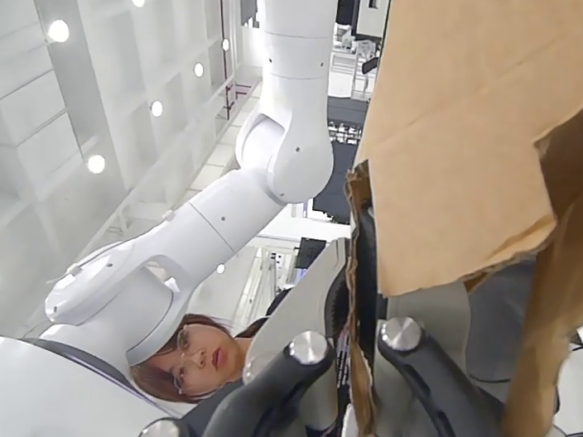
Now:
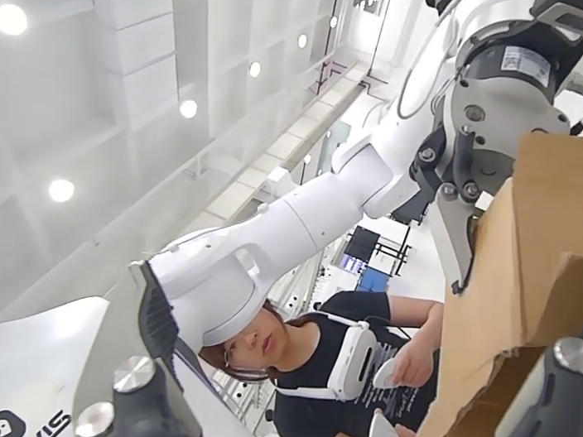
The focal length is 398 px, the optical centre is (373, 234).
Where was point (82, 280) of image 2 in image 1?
hidden
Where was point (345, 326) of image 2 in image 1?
hidden
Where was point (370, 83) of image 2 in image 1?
hidden
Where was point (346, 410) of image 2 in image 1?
hidden
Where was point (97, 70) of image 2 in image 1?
out of view
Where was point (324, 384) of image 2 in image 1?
hidden
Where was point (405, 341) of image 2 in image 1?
hidden
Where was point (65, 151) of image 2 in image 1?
out of view
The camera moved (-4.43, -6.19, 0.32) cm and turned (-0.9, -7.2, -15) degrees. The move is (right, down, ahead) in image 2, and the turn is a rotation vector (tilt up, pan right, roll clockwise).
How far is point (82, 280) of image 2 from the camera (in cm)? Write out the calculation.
Match in image 1: hidden, so can't triangulate
Estimated depth ≈ 433.9 cm
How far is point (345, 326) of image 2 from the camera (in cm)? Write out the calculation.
Match in image 1: hidden, so can't triangulate
Estimated depth ≈ 89.3 cm
